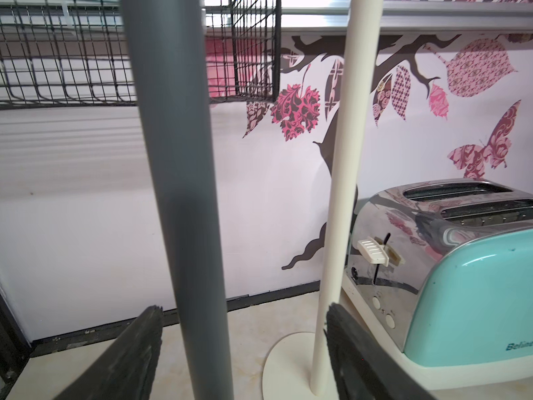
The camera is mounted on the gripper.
Work out where to send the fingers, relative to themselves, to reach the dark grey rack pole.
1) left by 0.015 metres; up by 0.053 metres; back by 0.005 metres
2) left by 0.015 metres; down by 0.053 metres; back by 0.005 metres
1) left by 0.015 metres; up by 0.053 metres; back by 0.005 metres
How far left or right of the fingertips is the mint-green toaster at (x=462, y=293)?
1) right by 0.226 metres
2) left by 0.226 metres
1) right by 0.226 metres
how far do the fingers have to go forward to get to the mint-green toaster
1) 0.052 metres
2) 0.015 metres
3) 0.028 metres
4) 0.096 metres
4) 0.096 metres
